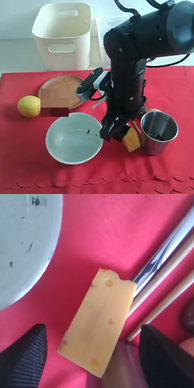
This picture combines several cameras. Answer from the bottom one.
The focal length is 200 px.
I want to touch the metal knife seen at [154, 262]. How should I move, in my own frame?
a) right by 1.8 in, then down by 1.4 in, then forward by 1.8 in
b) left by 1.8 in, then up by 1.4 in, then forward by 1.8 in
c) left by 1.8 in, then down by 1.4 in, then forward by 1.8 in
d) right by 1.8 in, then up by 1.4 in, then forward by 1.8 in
d)
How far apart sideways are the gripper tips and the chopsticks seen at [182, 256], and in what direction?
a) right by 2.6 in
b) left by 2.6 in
a)
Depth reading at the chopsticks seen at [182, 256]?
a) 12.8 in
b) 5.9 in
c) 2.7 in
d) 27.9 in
b)
